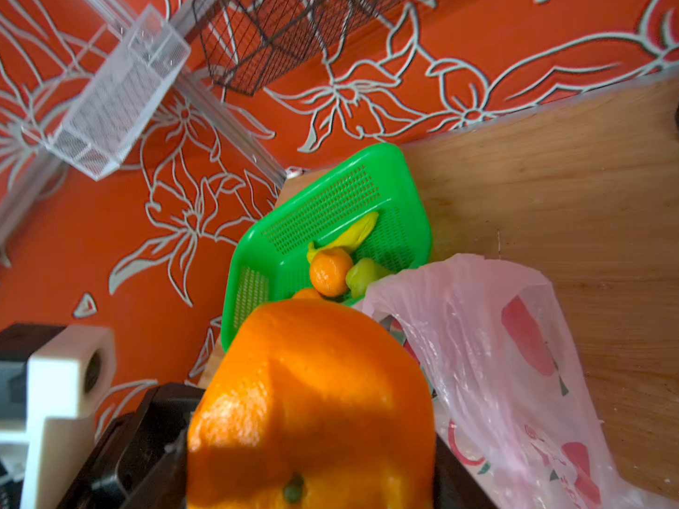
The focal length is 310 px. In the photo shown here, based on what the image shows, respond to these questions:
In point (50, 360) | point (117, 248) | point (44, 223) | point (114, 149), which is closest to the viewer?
point (50, 360)

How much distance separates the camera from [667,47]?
0.423 metres

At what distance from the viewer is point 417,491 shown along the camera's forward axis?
0.074 metres

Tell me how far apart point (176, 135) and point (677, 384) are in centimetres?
82.3

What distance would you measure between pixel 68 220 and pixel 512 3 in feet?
2.450

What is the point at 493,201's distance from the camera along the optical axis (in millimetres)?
466

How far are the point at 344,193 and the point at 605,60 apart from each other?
15.24 inches

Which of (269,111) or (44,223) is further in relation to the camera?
(269,111)

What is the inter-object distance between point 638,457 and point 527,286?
219 millimetres

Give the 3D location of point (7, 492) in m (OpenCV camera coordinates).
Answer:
(-0.154, 0.104, 0.130)

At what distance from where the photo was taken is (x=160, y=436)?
0.196 m

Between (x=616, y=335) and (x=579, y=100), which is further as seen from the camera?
(x=579, y=100)

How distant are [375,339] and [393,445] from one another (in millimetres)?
23

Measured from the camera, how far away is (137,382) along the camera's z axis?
59.5 centimetres

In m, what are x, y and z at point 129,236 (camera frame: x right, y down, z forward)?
(-0.423, -0.033, 0.589)

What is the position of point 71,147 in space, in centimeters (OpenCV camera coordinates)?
(-40.8, -15.3, 43.7)

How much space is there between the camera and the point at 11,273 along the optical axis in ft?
1.481

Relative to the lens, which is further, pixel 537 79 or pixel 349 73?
pixel 349 73

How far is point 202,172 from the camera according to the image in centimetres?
71.5

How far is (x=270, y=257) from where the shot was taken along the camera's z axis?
66.0cm

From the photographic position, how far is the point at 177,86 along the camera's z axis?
66.0cm

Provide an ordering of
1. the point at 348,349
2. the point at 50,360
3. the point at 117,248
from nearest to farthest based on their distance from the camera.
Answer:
the point at 348,349
the point at 50,360
the point at 117,248

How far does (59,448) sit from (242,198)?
71.6 centimetres
